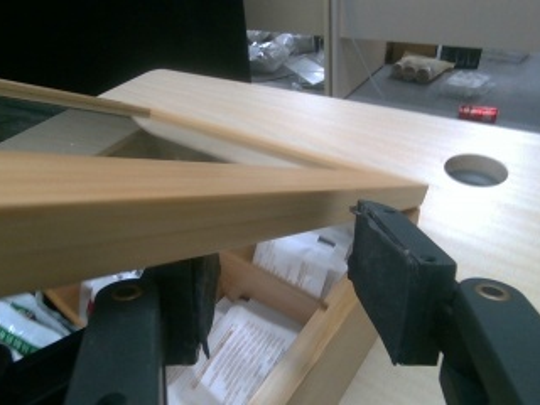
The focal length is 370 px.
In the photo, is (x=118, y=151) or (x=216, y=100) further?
(x=216, y=100)

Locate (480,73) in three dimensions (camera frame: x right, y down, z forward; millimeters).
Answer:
(1019, -628, 1823)

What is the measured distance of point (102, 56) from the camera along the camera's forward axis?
973 mm

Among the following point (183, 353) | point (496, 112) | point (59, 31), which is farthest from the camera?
point (496, 112)

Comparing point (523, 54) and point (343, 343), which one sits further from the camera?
point (523, 54)

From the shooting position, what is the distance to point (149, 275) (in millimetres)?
72

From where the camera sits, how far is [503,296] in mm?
68

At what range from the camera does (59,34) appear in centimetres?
86.5

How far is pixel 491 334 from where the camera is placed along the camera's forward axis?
0.058m

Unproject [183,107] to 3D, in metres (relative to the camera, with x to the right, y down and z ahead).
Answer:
(-0.121, -0.132, 0.502)

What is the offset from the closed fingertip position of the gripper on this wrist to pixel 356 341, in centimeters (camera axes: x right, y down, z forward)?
(3.9, 6.2, 6.9)

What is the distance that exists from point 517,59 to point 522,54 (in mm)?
65

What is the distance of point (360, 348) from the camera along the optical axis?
0.194 m

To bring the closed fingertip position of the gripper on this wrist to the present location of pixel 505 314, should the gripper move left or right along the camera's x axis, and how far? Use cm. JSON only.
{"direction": "right", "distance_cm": 3.6}

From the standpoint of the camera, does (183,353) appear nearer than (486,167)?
Yes

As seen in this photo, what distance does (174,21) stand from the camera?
3.680 ft

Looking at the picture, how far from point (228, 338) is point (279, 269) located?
4.9 cm

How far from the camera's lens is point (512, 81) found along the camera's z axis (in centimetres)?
173.4

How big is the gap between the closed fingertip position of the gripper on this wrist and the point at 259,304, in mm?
93

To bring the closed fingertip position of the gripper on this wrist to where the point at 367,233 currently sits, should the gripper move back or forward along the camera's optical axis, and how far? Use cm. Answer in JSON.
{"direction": "back", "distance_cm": 2.3}

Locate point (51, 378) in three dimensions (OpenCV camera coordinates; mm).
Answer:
(-35, 29, 57)

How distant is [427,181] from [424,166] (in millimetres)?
23

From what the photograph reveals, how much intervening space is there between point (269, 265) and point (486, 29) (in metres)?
1.441

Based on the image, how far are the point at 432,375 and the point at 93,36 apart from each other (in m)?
1.057

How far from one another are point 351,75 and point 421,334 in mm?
1824

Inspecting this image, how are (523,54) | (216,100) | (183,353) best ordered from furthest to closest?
(523,54) > (216,100) > (183,353)

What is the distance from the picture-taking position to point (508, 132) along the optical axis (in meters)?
0.370
